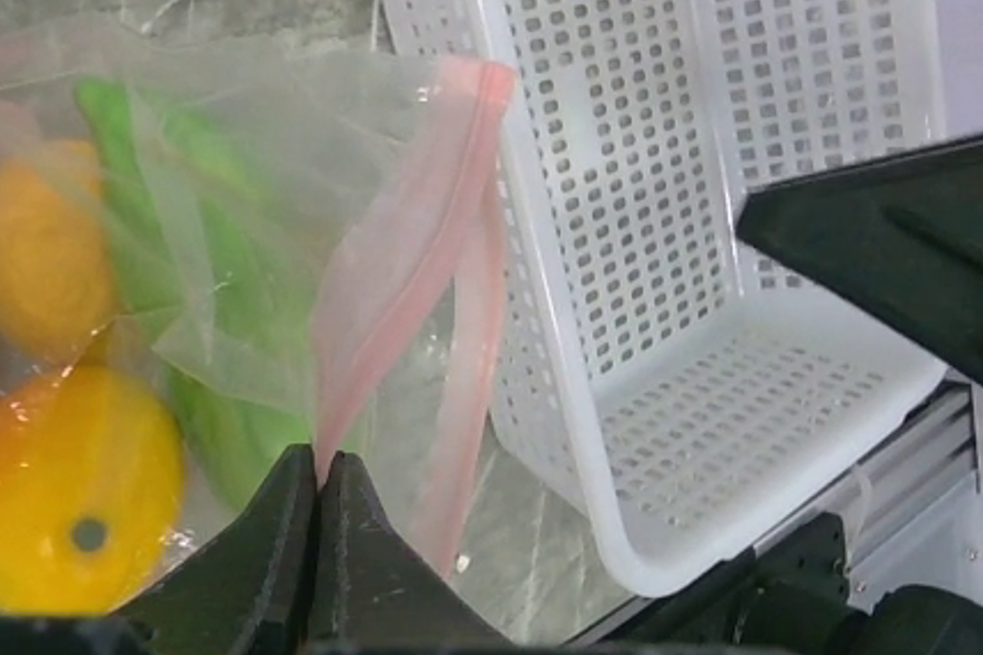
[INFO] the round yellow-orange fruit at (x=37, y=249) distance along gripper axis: 9.9 centimetres
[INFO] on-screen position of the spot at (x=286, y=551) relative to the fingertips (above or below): below
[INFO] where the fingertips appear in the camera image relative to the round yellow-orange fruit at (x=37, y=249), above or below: below
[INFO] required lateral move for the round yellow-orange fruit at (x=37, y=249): left
